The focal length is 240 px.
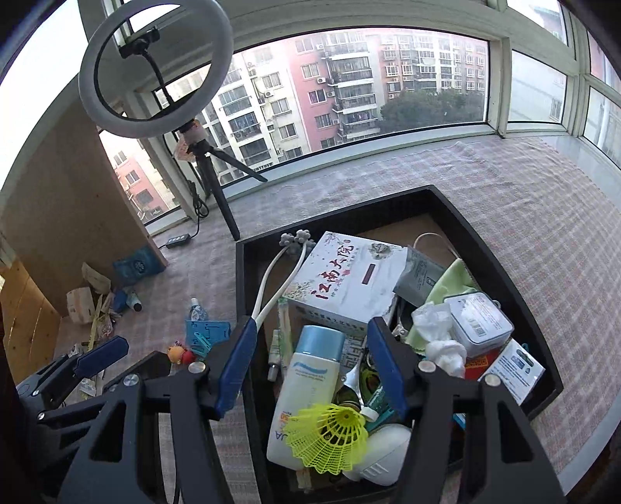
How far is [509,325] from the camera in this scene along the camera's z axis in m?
0.171

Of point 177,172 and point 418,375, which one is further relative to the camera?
point 177,172

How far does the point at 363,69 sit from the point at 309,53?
0.122 metres

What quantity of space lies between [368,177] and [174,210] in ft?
1.524

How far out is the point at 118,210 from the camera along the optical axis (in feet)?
1.103

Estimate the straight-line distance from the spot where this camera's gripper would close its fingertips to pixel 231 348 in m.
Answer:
0.053

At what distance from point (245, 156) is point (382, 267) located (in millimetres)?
401

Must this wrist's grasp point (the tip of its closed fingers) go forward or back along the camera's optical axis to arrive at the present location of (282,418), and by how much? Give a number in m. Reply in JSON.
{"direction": "forward", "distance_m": 0.044}

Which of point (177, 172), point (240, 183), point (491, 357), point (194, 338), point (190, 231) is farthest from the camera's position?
point (240, 183)

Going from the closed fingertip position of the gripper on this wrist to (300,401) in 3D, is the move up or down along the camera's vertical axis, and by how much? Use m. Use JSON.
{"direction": "down", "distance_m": 0.085}

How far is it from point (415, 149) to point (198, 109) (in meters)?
0.478

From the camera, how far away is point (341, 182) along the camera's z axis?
1.515 feet

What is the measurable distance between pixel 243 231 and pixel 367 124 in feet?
1.231

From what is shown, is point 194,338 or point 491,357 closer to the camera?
point 491,357

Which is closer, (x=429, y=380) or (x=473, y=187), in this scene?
(x=429, y=380)

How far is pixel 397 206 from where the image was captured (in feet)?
1.129

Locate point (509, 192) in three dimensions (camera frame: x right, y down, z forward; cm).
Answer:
(40.4, -13.6, 35.0)

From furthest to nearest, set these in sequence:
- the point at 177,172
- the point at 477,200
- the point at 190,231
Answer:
the point at 190,231 > the point at 177,172 > the point at 477,200

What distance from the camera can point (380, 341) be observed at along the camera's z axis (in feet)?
0.312

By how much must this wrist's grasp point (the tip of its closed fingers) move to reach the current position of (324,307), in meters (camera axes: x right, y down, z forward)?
(0.012, 0.014, 0.112)

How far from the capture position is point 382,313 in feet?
0.734

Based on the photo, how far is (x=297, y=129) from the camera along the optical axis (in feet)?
1.543

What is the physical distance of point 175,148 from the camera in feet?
1.053

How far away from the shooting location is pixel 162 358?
12.4 cm

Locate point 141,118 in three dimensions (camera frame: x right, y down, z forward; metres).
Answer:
(-0.313, -0.259, 0.299)

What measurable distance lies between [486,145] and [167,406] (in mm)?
758

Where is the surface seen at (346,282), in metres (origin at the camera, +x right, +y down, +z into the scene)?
(0.039, 0.026, 0.260)
